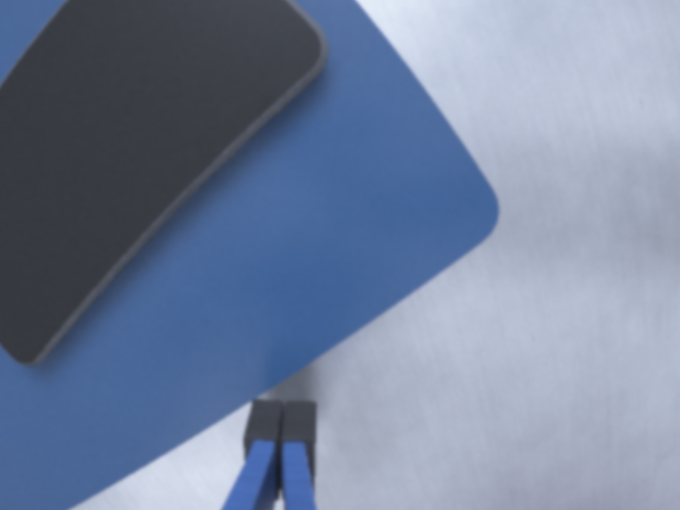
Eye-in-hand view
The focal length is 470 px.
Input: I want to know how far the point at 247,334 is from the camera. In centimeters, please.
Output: Maybe 14.5cm.
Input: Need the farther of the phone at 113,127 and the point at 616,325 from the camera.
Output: Looks like the point at 616,325.
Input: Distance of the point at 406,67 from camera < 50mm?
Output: No
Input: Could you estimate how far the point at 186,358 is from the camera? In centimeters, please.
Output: Depth: 14.7cm.
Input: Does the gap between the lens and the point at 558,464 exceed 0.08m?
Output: Yes
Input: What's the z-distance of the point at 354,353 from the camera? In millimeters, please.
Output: 148mm.
